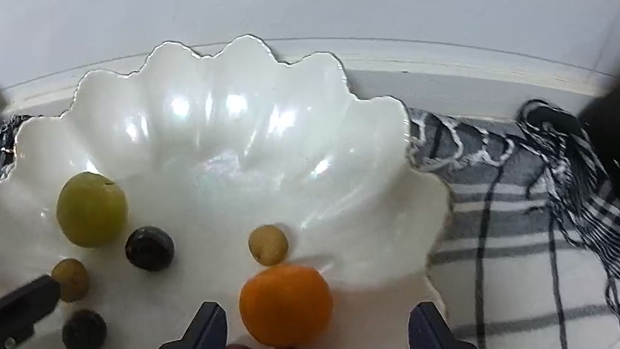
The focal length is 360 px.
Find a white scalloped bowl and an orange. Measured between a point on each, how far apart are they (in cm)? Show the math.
White scalloped bowl: at (225, 144), depth: about 24.7 cm
Orange: at (288, 300), depth: about 15.4 cm
Offset in the image plane: about 10.0 cm
Depth offset = 24.7 - 15.4 = 9.3 cm
Straight-line distance = sqrt(offset in the image plane^2 + depth offset^2) = sqrt(10.0^2 + 9.3^2) = 13.7 cm
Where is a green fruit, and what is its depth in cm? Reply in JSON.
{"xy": [92, 202], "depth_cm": 18.3}
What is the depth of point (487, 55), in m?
0.256
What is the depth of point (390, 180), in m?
0.187
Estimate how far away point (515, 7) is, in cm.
21.7
